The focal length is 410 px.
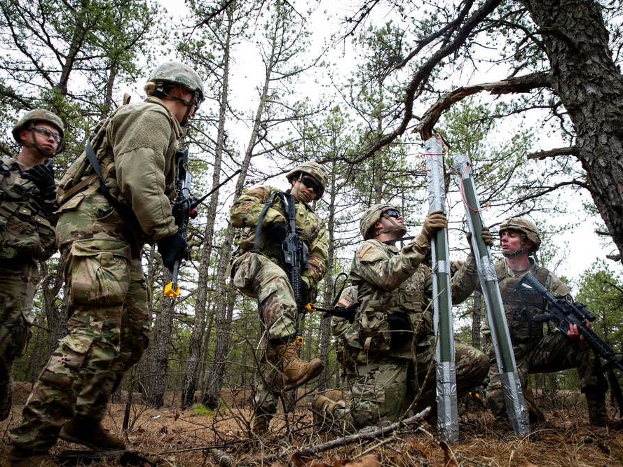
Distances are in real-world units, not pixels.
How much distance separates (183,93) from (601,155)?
296cm

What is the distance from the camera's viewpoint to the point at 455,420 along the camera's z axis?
2.80 metres

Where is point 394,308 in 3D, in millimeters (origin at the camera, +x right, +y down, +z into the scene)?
(756, 680, 3749)

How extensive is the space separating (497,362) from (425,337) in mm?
758

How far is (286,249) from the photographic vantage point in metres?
3.89

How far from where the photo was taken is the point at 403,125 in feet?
14.8

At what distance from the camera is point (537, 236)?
494 cm

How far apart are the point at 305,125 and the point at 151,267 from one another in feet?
17.6

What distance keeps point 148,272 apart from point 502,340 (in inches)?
396

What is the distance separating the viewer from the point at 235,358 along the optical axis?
536cm

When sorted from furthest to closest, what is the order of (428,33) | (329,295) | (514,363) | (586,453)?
(329,295)
(428,33)
(514,363)
(586,453)

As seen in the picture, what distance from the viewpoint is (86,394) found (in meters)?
2.50

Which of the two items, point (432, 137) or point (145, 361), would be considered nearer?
point (432, 137)

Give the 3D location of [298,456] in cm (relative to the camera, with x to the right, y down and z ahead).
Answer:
(-6, 94, 174)

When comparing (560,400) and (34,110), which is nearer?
(34,110)

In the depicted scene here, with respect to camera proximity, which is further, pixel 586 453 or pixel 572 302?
pixel 572 302

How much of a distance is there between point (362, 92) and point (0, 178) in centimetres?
380

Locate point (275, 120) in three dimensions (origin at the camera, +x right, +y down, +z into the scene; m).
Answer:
(-0.94, -2.97, 10.83)

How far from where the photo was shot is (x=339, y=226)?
12816 millimetres

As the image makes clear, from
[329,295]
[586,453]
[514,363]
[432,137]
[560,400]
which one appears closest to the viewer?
[586,453]

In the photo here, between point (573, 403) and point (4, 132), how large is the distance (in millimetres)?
11531

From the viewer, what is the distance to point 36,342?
1524 centimetres

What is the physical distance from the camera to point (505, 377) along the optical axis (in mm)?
2935
